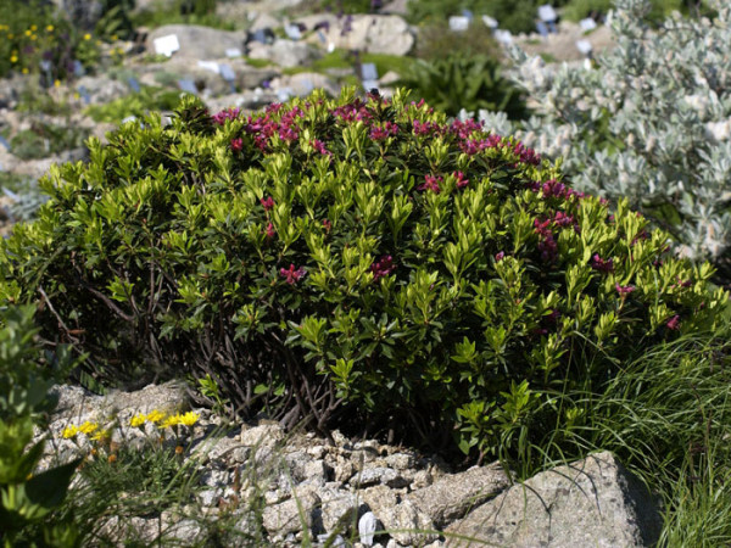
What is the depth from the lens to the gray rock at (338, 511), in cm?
278.5
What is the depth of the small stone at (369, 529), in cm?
273.2
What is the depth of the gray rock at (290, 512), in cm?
272.1
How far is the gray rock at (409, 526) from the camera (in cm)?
277.3
